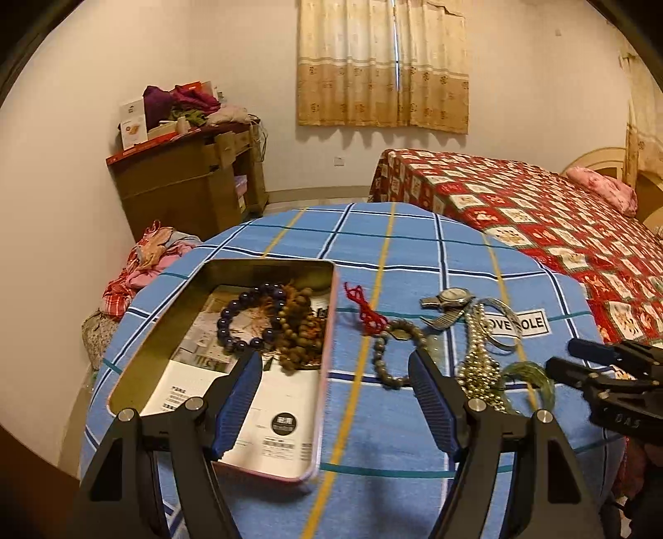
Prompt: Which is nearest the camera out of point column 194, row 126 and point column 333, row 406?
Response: That's point column 333, row 406.

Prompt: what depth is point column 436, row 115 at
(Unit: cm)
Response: That's 172 cm.

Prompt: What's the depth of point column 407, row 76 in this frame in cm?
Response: Close to 150 cm.

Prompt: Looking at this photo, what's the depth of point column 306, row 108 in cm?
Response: Depth: 169 cm.

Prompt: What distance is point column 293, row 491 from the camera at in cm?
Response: 12 cm from the camera.

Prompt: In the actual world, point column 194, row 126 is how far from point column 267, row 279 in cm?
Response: That's roughly 141 cm.

